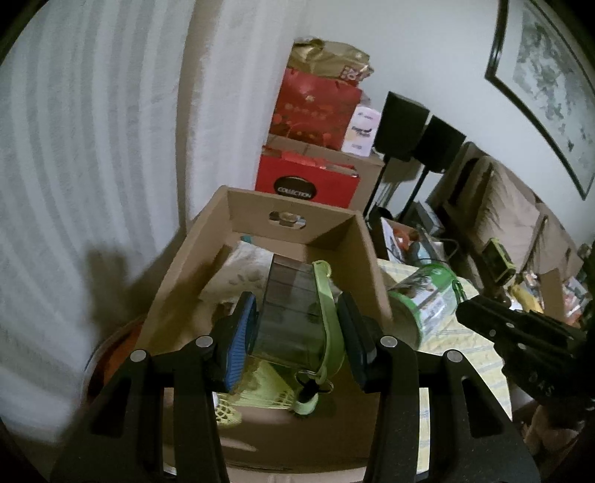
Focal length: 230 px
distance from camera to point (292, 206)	36.2 cm
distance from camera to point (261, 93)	35.5 cm
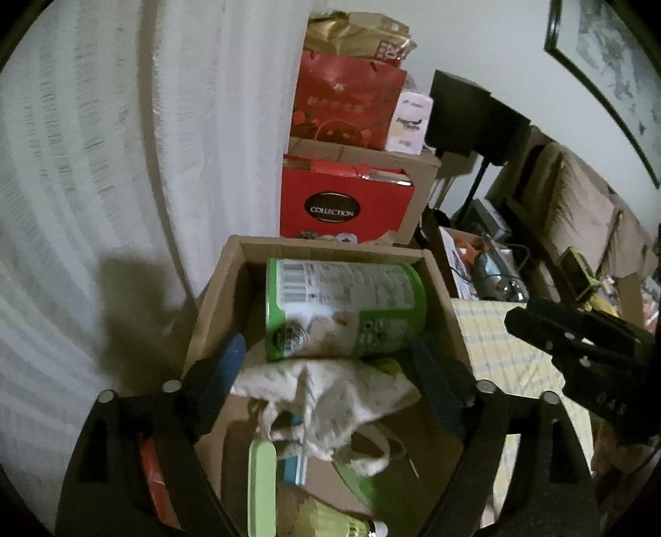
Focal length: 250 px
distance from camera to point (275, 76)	24.5 cm
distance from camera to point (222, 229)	25.9 cm
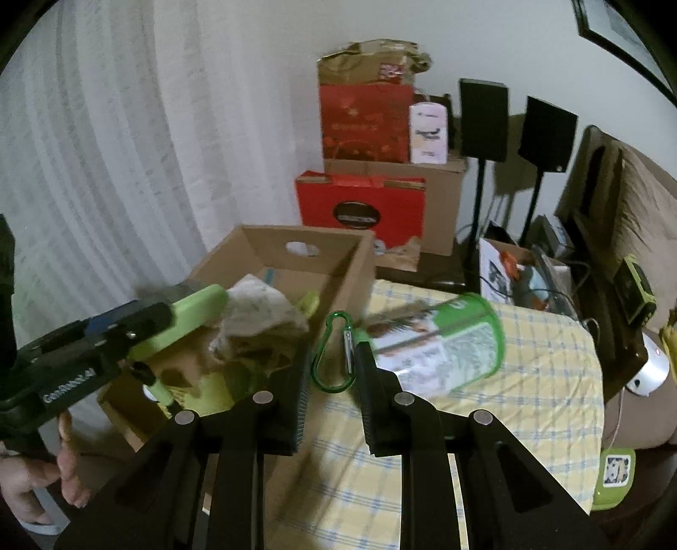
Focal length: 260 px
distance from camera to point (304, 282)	42.2 cm
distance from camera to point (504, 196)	84.4 cm
